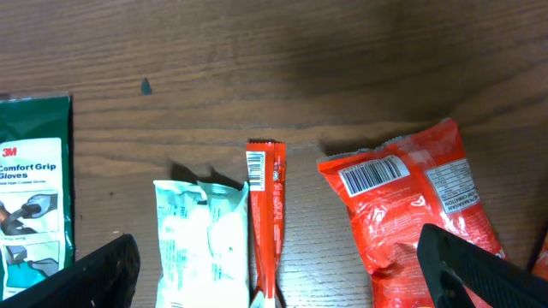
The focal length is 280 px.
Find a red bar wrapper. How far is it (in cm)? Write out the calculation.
Pixel: (402, 183)
Edges: (356, 241), (478, 196)
Apparent size = sqrt((478 - 356)^2 + (241 - 196)^2) = 130 px
Physical size ≈ 8.8 cm
Depth = focal length * physical size / apparent size = 280 * 8.8 / 130 = 19.0 cm
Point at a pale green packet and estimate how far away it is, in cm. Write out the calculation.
Pixel: (202, 208)
Edges: (159, 244), (246, 243)
Apparent size = sqrt((246 - 159)^2 + (244 - 243)^2) = 87 px
Physical size ≈ 6.9 cm
Depth = focal length * physical size / apparent size = 280 * 6.9 / 87 = 22.2 cm
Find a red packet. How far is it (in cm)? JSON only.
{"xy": [265, 153], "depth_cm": 23.1}
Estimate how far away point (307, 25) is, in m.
0.238
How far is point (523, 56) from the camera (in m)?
0.214
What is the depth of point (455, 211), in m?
0.181
